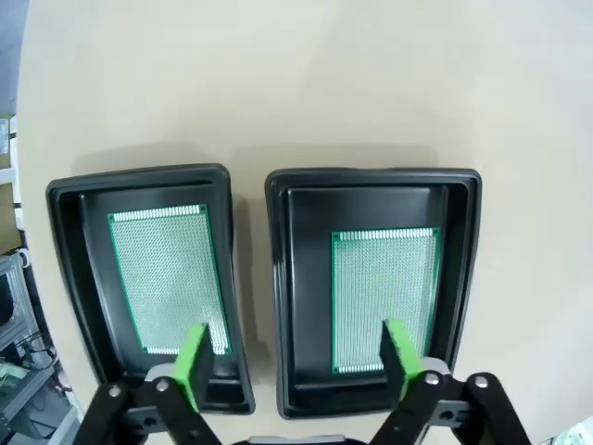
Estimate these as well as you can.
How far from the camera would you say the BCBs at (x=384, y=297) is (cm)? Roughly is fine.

24 centimetres

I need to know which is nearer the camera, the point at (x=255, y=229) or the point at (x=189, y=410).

the point at (x=189, y=410)

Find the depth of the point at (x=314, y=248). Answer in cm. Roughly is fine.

23 centimetres

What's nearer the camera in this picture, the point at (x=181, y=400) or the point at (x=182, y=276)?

the point at (x=181, y=400)

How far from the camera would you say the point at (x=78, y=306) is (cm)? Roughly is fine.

21 centimetres

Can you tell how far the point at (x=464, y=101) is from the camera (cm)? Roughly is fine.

21 centimetres

